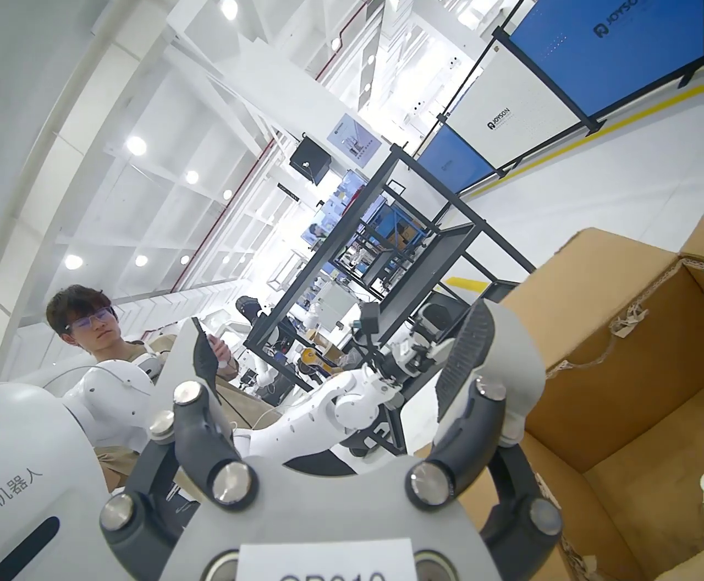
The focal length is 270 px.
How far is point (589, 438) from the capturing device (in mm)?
291

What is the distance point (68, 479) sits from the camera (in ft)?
0.89

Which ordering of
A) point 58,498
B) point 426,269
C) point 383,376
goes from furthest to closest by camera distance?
1. point 426,269
2. point 383,376
3. point 58,498

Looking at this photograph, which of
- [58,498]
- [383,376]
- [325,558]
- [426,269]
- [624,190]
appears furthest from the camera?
[624,190]

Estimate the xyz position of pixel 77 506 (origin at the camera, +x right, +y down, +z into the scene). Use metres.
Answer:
(-0.287, 0.233, 0.268)

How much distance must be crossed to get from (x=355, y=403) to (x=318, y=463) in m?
0.53

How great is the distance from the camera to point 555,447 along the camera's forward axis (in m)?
0.30

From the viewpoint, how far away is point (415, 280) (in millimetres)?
946

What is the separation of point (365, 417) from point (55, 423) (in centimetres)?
42.6

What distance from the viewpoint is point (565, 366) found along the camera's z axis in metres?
0.27

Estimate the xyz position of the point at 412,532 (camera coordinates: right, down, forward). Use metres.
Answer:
(0.014, 0.047, 0.051)

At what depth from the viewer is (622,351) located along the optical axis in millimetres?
252

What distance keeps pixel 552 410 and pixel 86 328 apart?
4.084ft

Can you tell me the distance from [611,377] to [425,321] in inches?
10.37

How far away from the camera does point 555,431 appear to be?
0.977ft

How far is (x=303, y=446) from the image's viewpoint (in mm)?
523

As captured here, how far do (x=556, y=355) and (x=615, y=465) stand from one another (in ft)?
0.53

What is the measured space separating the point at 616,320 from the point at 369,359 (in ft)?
1.11

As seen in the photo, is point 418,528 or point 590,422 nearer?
point 418,528

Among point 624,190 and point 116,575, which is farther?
point 624,190

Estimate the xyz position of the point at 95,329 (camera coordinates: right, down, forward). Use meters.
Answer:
(-0.833, 0.123, 0.887)

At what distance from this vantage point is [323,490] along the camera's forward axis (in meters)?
0.06

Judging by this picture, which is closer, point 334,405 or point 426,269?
point 334,405
